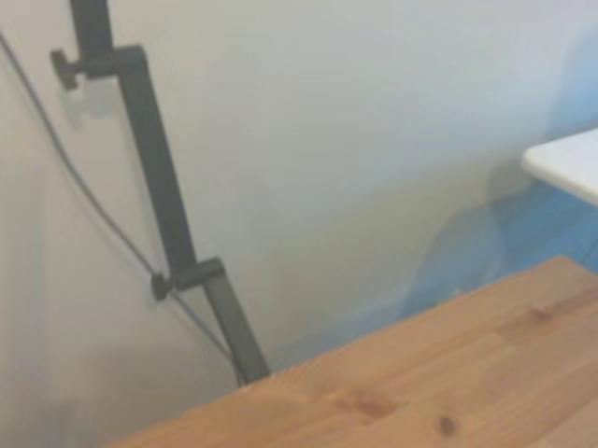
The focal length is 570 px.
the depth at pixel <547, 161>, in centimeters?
85.2
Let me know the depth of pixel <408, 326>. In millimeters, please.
571
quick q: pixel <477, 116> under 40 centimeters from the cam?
no
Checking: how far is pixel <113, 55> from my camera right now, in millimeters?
468
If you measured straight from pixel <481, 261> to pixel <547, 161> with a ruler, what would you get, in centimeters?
33.0
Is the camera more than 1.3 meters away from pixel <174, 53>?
no
